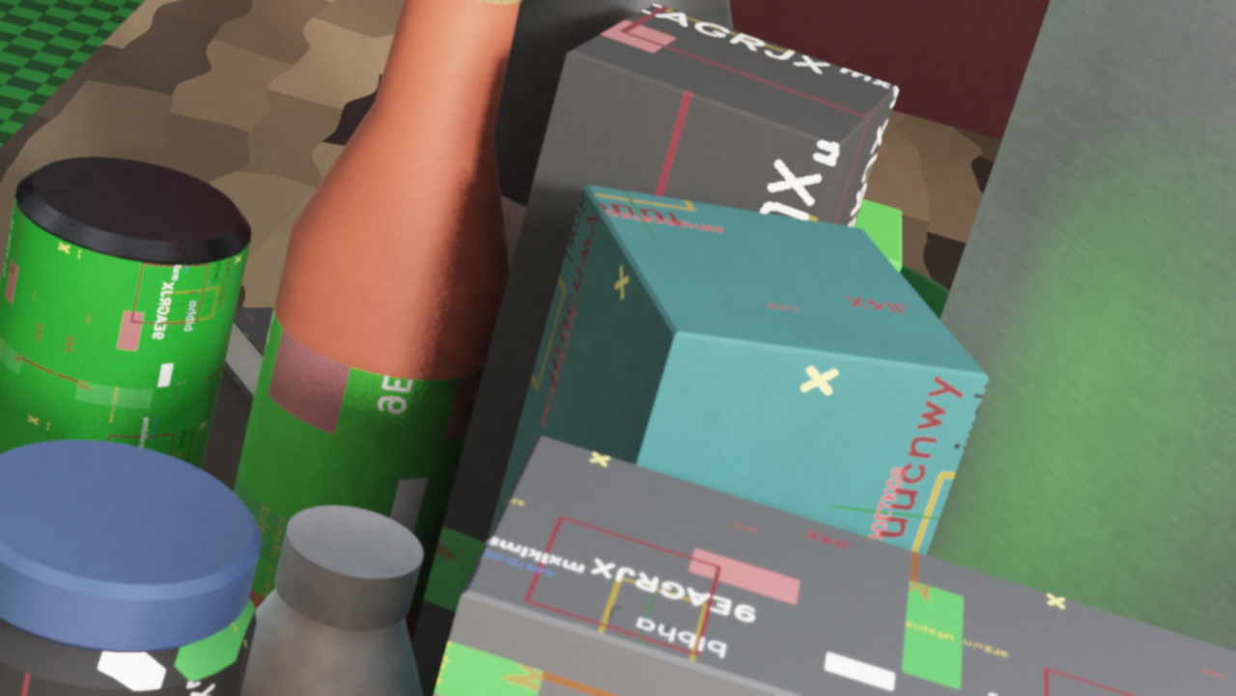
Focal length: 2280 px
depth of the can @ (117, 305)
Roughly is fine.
62 centimetres.
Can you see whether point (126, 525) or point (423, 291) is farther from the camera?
Point (423, 291).
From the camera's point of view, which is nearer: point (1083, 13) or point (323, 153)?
Point (1083, 13).
